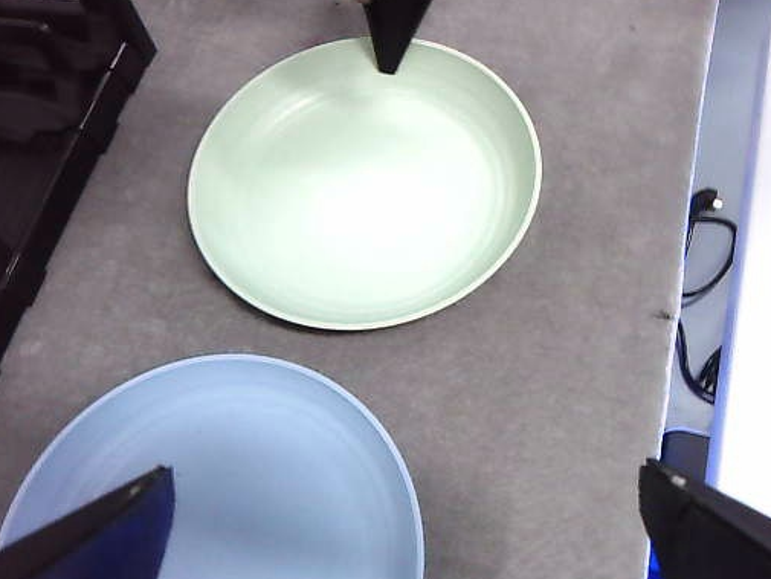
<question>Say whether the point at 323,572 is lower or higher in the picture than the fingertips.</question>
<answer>Lower</answer>
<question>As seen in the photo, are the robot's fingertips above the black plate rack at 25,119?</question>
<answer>No</answer>
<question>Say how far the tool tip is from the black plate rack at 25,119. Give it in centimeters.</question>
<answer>About 42.3 cm</answer>
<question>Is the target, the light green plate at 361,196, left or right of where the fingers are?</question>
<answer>Left</answer>
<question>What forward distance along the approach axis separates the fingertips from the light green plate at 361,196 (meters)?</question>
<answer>About 0.305 m</answer>
